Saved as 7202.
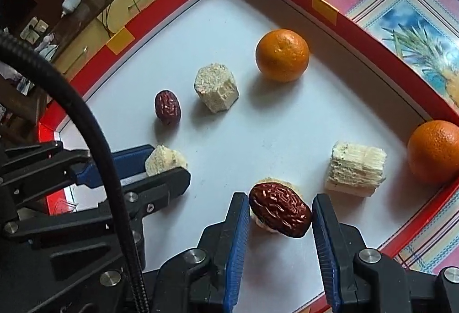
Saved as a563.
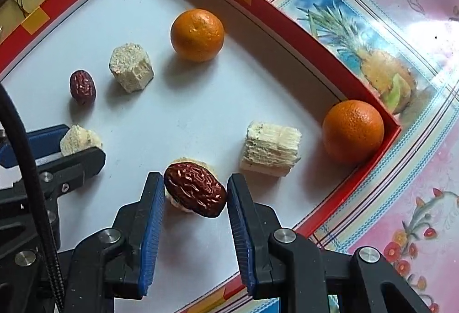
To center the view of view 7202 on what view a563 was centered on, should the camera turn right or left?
Right

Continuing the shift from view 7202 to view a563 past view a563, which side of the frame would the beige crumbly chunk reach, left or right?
Left

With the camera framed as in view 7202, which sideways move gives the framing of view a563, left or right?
Right

